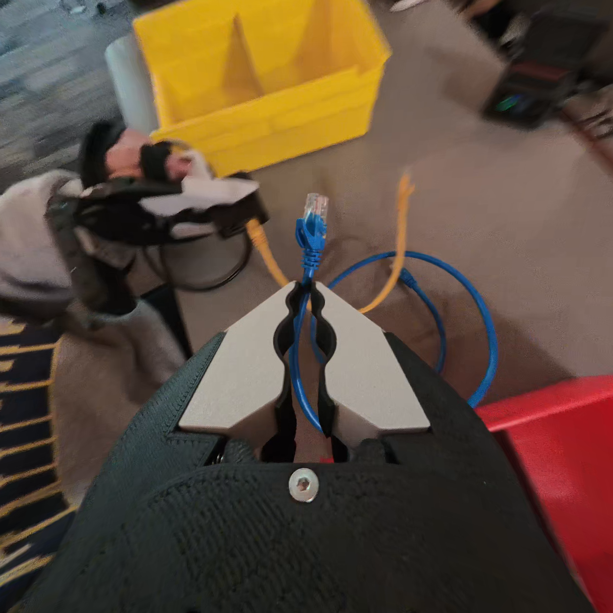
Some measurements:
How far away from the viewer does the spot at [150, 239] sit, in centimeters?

approx. 27.7 cm

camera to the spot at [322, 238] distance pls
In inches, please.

approx. 5.6 in

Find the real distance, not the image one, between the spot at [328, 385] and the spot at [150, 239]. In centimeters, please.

approx. 28.3 cm

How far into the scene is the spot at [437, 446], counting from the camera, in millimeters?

approx. 60 mm

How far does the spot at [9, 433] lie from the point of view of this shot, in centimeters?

approx. 23.9 cm

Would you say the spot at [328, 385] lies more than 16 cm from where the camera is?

no

